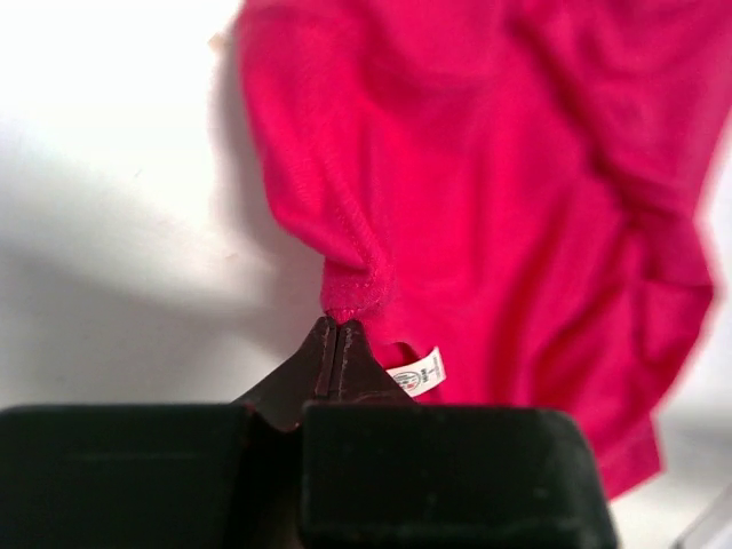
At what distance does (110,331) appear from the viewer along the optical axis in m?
0.172

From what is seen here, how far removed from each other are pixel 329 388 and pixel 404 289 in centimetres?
12.9

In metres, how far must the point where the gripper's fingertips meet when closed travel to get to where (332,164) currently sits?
0.057

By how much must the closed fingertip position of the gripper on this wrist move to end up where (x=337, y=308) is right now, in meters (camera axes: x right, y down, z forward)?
(-0.001, -0.007, 0.007)

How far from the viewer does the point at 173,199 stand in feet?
0.551

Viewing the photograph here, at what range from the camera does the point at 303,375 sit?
0.310 feet

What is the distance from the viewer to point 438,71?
160 mm

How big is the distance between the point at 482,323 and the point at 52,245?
0.200 m

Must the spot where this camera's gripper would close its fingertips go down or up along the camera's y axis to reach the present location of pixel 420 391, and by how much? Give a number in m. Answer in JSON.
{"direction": "down", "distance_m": 0.037}

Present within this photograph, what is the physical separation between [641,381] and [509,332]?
13.5cm

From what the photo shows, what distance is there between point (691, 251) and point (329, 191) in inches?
9.30

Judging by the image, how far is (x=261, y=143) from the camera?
15.2cm

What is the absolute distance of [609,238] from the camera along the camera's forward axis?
0.849 feet

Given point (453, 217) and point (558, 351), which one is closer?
point (453, 217)

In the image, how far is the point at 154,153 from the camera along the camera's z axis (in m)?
0.161

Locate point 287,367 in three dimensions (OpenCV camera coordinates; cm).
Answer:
(-1.5, 2.0, 10.0)

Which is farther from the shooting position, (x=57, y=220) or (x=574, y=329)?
(x=574, y=329)

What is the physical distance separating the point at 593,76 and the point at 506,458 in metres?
0.230

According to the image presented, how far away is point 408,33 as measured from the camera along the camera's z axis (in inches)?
6.02

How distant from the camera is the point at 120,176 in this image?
158 mm

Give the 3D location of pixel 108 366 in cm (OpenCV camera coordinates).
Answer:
(-9.8, 3.4, 17.5)

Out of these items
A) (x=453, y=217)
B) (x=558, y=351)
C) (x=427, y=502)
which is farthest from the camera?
(x=558, y=351)

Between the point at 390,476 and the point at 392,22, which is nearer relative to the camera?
the point at 390,476

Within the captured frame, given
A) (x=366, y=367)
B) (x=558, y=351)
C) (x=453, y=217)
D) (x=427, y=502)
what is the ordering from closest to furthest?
(x=427, y=502), (x=366, y=367), (x=453, y=217), (x=558, y=351)

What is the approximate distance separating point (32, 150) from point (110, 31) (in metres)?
0.046

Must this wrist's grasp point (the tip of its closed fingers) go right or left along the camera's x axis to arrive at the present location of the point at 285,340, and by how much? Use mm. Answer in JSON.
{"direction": "left", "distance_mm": 27}

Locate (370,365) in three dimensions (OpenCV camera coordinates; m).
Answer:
(0.003, 0.019, 0.101)
